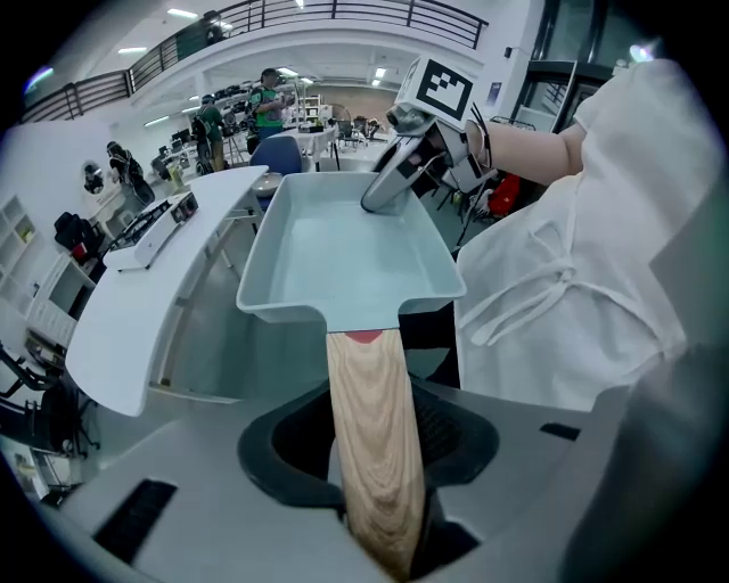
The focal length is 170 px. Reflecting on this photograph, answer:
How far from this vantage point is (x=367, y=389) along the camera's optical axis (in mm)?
83

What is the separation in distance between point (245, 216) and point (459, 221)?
2425mm

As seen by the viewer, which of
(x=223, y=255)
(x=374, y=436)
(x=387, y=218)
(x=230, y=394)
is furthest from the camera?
(x=223, y=255)

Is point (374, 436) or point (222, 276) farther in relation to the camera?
point (222, 276)

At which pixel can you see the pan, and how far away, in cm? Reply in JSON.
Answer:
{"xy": [343, 245], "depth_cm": 15.3}

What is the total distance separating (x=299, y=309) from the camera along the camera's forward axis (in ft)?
0.333

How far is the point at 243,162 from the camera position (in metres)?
2.784

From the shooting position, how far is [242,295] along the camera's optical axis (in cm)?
10.1

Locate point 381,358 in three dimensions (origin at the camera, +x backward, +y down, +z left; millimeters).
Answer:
(-90, 36, -9)

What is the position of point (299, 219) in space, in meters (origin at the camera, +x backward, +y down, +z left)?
(-0.163, -0.076, 0.068)

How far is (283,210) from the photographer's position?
15.1cm

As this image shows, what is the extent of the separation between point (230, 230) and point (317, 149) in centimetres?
146.3

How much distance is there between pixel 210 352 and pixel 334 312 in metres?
1.330

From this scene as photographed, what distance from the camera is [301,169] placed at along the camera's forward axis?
1219mm

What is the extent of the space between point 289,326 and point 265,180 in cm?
118.8

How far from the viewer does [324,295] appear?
0.420 feet

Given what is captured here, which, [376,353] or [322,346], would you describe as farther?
[322,346]

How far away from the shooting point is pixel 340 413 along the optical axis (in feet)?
0.251
